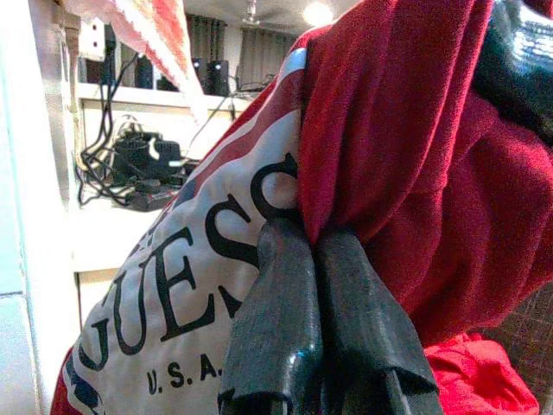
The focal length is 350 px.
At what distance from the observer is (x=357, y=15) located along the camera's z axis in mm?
89

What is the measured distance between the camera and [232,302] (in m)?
0.113

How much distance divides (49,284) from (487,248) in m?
0.291

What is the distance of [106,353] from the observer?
0.522ft

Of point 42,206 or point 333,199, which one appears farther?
point 42,206

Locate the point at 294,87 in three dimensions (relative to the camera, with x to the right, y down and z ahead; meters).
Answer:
(0.004, -0.036, 0.106)

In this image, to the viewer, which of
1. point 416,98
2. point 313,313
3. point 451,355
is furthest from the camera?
point 451,355

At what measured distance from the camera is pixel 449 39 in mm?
83

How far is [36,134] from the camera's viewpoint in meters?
0.252

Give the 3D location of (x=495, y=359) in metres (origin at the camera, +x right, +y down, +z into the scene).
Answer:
(0.241, 0.168, 0.391)

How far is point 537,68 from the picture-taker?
0.102 metres

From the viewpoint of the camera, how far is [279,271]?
69mm

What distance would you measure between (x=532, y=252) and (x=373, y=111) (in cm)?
6.4

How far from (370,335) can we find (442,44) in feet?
0.223

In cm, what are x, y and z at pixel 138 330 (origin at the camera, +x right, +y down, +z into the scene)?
(-5.7, 4.9, 14.1)

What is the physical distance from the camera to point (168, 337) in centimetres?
12.9

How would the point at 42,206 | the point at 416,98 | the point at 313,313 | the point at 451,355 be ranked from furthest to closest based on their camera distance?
the point at 451,355, the point at 42,206, the point at 416,98, the point at 313,313

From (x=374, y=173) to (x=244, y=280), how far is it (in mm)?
52

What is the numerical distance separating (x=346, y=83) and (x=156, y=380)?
4.89 inches

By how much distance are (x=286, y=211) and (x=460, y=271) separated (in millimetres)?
57

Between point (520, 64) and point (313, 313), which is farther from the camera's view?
point (520, 64)

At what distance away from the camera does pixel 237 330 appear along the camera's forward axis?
2.45 inches
